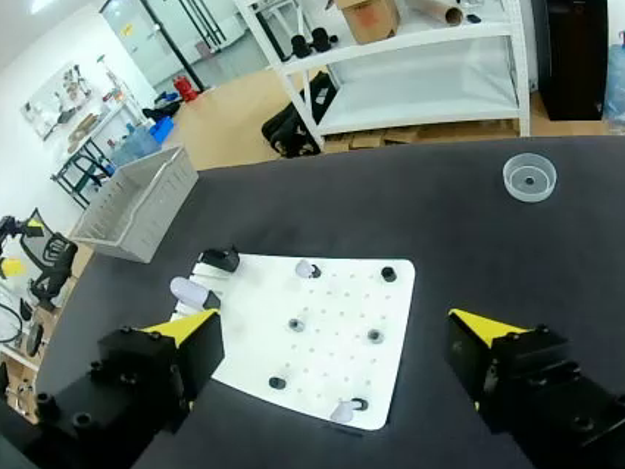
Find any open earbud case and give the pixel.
I don't see the open earbud case anywhere in the frame.
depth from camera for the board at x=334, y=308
29.2 cm.
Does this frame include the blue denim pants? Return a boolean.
False
